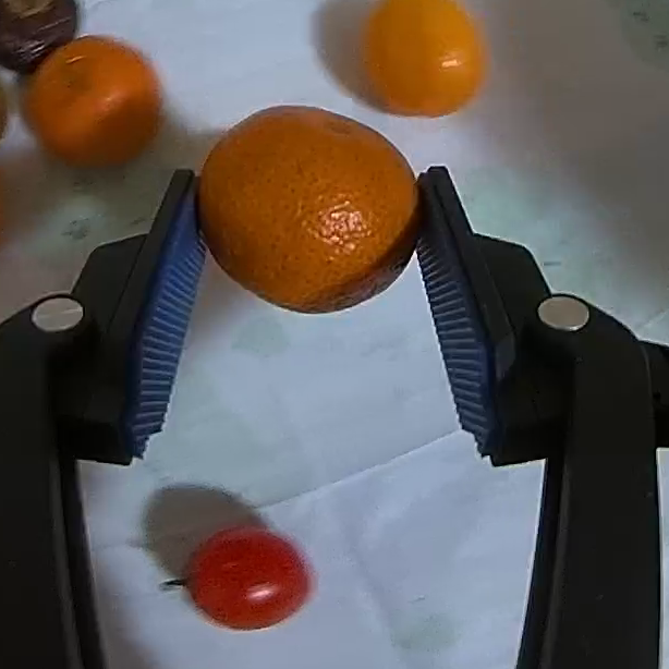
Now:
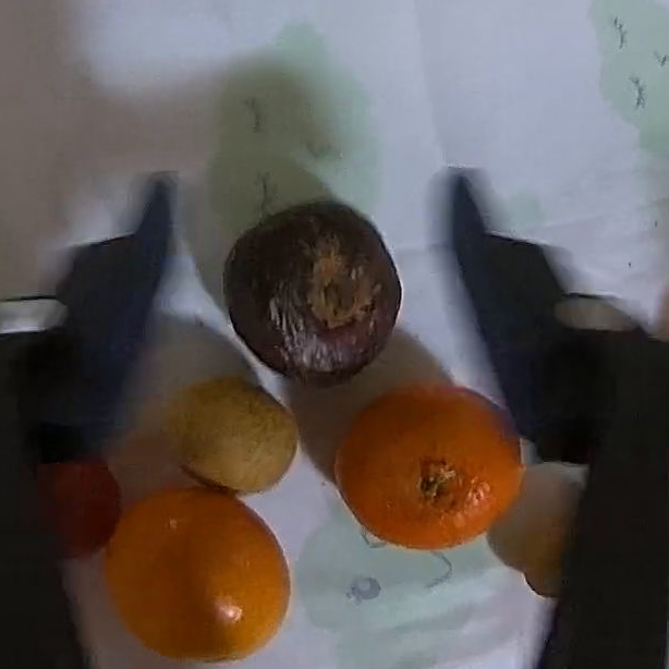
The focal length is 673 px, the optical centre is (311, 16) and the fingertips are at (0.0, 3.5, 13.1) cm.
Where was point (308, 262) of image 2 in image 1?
out of view
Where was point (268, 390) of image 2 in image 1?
[0, 80]
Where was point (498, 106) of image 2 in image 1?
out of view
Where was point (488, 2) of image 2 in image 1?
out of view
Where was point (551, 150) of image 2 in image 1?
out of view
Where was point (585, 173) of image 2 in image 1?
out of view
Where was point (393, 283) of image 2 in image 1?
out of view
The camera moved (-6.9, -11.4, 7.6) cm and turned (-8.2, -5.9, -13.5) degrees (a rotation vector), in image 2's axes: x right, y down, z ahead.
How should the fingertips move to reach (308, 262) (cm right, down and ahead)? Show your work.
Match in image 1: out of view, so can't triangulate
Depth ≈ 13.4 cm
Right of the camera ≈ -0.1 cm
Down from the camera ≈ 5.1 cm
From the fingertips = (right, down, depth) − fingertips = (-0.1, 5.1, 13.4) − (0.0, 3.5, 13.1) = (-0.1, 1.6, 0.3) cm
If I closed now, would that point be between the fingertips? maybe
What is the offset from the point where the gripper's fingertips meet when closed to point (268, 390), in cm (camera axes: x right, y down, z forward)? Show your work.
Match in image 1: (0, 80)
Lens distortion: too large to triangulate
Depth ≈ 13.8 cm
Right of the camera ≈ -1.0 cm
Down from the camera ≈ 8.6 cm
From the fingertips = (right, down, depth) − fingertips = (-1.0, 8.6, 13.8) − (0.0, 3.5, 13.1) = (-1.0, 5.1, 0.7) cm
If I closed now, would that point be between the fingertips? no
